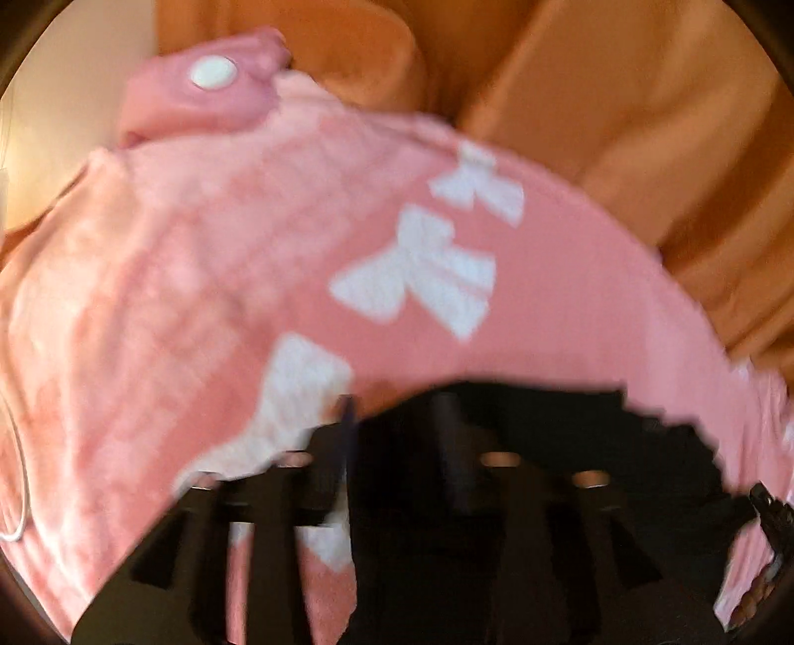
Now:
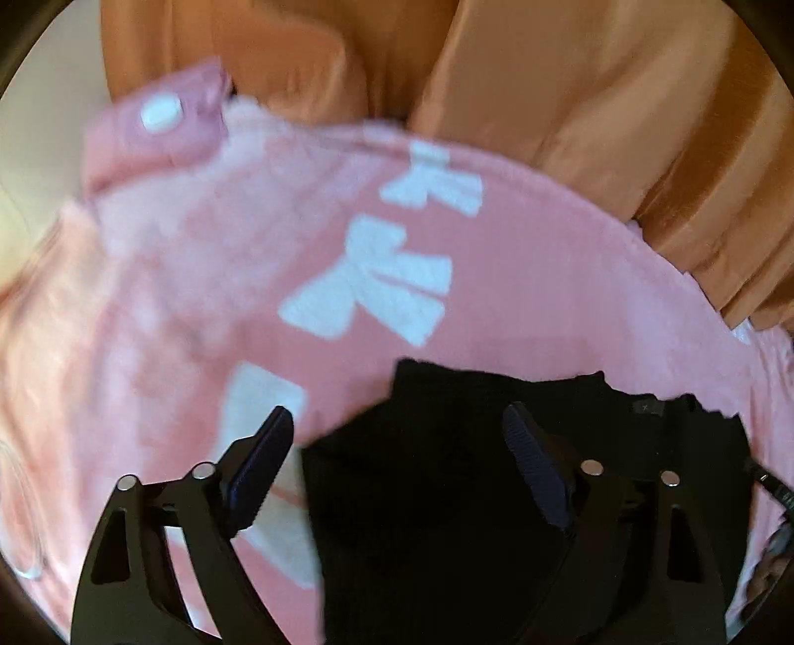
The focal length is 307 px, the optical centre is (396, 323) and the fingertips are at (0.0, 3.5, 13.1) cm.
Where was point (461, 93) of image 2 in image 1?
[518, 102]
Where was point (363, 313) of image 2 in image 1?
[413, 300]
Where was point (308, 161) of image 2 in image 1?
[361, 145]
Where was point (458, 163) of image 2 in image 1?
[504, 169]
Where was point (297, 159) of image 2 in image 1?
[349, 140]
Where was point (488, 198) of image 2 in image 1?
[529, 207]
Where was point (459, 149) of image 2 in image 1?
[506, 155]
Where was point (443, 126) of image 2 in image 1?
[497, 131]
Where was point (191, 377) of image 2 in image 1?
[228, 343]
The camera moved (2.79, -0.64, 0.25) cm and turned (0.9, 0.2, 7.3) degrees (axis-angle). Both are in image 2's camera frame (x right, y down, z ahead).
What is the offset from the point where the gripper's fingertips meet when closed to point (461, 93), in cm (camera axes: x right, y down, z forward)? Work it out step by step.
Same point in image 1: (518, 102)
Lens distortion: too large to triangulate
Depth by eye ≈ 21.7 cm
Right of the camera ≈ 5.9 cm
Down from the camera ≈ -21.0 cm
Offset = (right, down, depth) - fingertips = (5.9, -21.0, 21.7) - (0.0, 3.5, 13.1) = (5.9, -24.5, 8.6) cm
If I closed now, would that point be between the fingertips? no
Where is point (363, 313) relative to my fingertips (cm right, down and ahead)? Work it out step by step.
Same point in image 1: (413, 300)
Lens distortion: small
With the camera's turn undone = (413, 300) rotated by (-0.9, -0.2, -7.3) degrees = (409, 303)
Shift in x = 409 - 363 = 46 px
Pixels from centre = 409 - 396 = 13 px
Depth = (focal length × move right - pixels from centre × move ahead) / shift = (307 × 2.79 - 13 × 0.25) / 46 = (856.53 - 3.25) / 46 = 853.28 / 46 = 18.5 cm
Right of the camera = (x - centre x) × depth / focal length = (363 - 396) × 18.5 / 307 = -2.0 cm
Down from the camera = (y - centre y) × depth / focal length = (313 - 323) × 18.5 / 307 = -0.6 cm
Offset = (right, down, depth) - fingertips = (-2.0, -0.6, 18.5) - (0.0, 3.5, 13.1) = (-2.0, -4.1, 5.4) cm
If I closed now, would that point be between the fingertips? no
